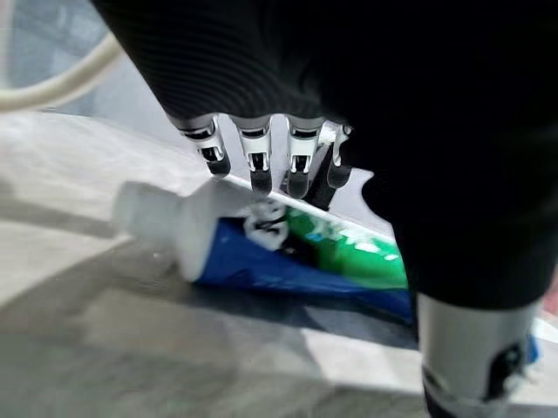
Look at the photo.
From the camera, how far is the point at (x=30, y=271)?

10.4 cm

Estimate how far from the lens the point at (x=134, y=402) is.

8.1 cm

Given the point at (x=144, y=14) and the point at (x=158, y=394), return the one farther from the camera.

the point at (x=158, y=394)

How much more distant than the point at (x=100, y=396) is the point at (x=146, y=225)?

6.1 cm

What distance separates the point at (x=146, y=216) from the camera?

13.9 cm

